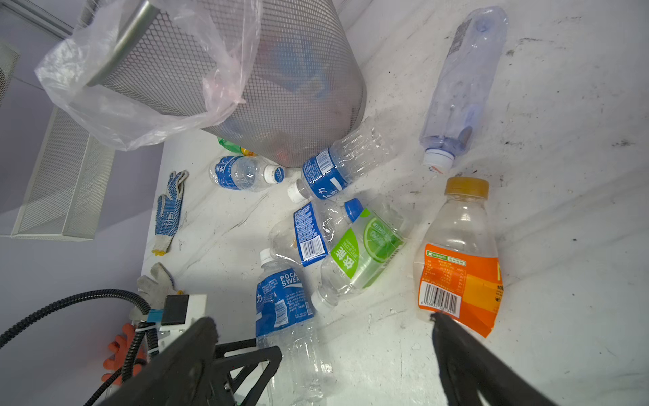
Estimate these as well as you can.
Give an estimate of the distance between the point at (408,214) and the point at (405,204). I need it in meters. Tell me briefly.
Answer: The distance of the point at (408,214) from the point at (405,204) is about 0.014 m.
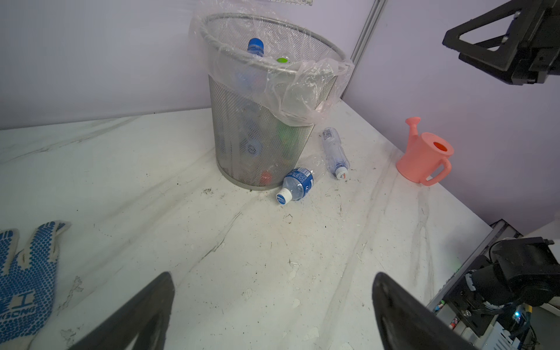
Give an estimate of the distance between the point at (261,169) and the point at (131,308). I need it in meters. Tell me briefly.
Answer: The distance of the point at (261,169) from the point at (131,308) is about 0.361 m.
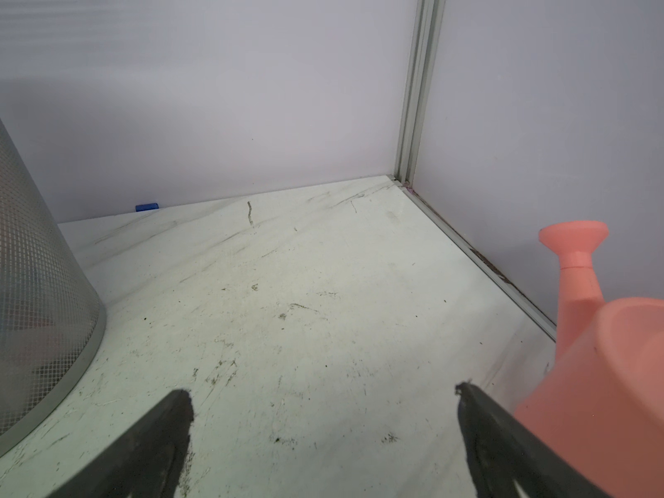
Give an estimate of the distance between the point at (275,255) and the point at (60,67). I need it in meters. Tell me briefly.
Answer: The distance of the point at (275,255) from the point at (60,67) is about 0.375 m.
